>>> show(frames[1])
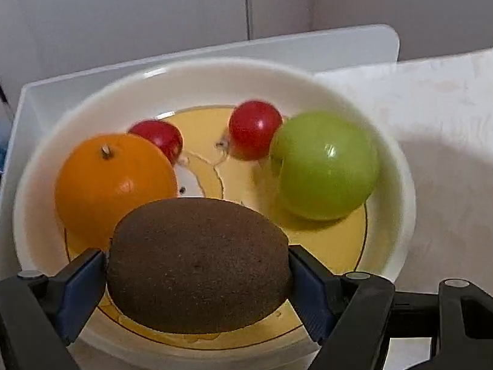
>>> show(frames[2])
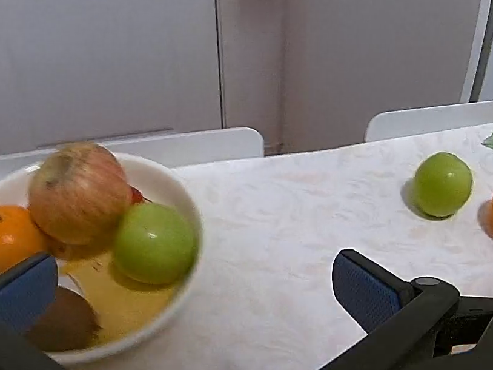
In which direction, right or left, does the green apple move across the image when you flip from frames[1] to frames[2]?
Left

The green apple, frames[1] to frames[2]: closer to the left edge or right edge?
Left edge

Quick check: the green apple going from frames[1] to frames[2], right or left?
Left

